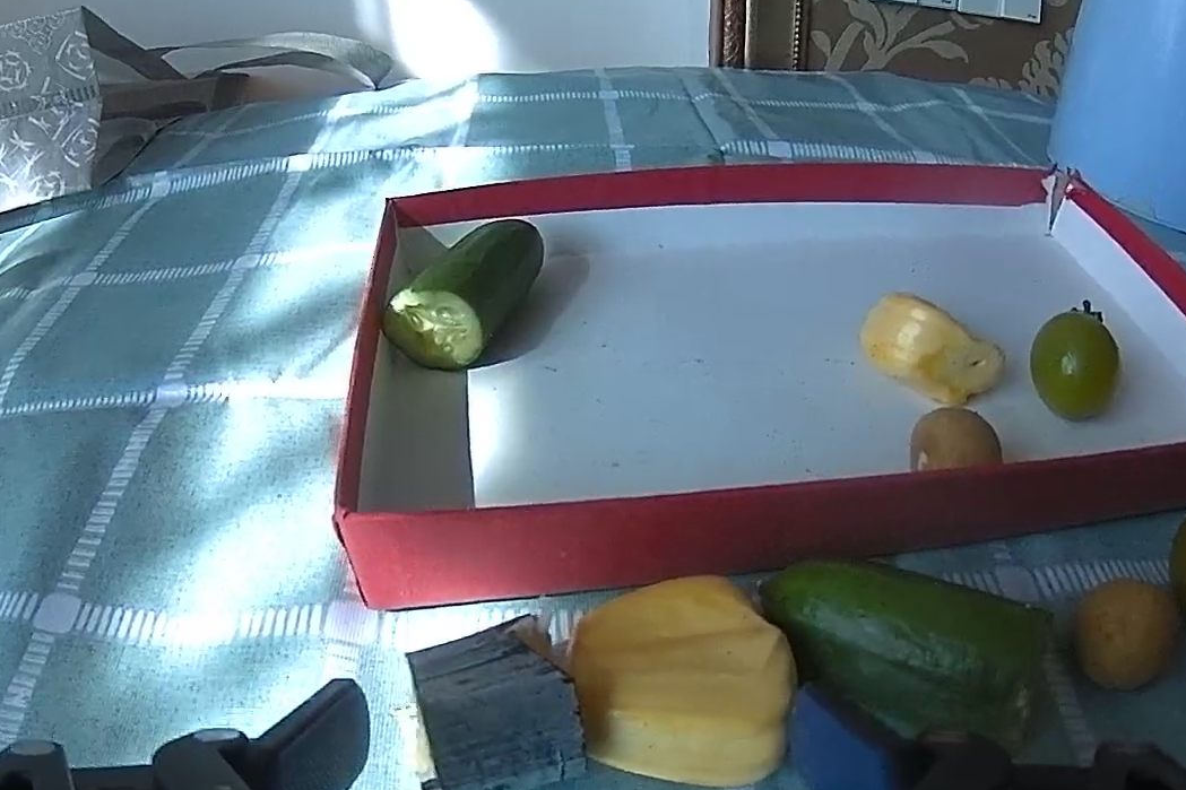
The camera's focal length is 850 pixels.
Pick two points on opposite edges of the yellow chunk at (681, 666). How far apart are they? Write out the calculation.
True size ≈ 4.6 cm
Edges: (662, 582), (708, 786)
Size in pixels = √((708 − 662)² + (786 − 582)²) = 209 px
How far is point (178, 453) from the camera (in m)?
0.259
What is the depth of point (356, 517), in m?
0.185
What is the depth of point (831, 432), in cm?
25.4
